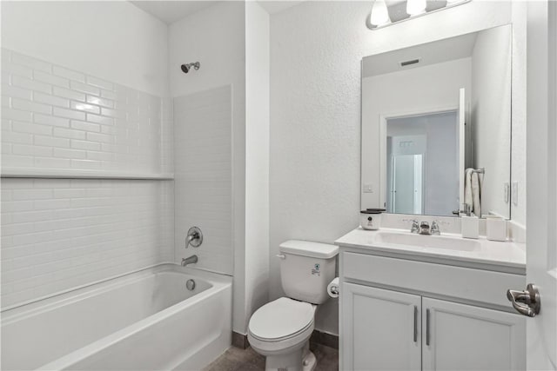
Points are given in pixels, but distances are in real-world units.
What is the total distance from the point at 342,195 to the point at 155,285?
1625 millimetres

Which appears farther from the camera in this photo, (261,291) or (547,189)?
(261,291)

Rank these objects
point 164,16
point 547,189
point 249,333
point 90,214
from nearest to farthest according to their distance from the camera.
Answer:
point 547,189 < point 249,333 < point 90,214 < point 164,16

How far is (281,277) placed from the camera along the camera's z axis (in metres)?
2.03

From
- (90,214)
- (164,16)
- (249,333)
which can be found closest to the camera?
(249,333)

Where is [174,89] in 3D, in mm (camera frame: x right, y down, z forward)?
(-904, -832, 2473)

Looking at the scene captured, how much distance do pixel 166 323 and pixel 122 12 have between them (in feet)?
7.26

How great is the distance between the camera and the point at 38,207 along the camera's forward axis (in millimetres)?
1674

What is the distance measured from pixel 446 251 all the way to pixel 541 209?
0.79 metres

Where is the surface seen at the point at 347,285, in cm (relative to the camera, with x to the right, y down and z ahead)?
(36, 53, 150)

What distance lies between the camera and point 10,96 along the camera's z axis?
1.57 meters

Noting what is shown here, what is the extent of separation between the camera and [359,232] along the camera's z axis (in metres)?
1.79

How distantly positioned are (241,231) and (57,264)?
1.16 metres

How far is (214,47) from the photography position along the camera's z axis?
7.33ft

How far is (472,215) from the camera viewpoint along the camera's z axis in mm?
1645

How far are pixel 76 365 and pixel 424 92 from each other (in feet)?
7.48

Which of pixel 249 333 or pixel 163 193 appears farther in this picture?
pixel 163 193

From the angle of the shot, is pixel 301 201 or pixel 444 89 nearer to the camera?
pixel 444 89

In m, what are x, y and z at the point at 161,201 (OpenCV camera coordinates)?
(-1.00, 0.13, 2.43)

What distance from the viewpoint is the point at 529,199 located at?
26.7 inches

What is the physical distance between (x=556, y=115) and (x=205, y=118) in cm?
213

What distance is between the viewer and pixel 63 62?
1.80m

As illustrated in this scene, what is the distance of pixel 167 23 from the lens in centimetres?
246
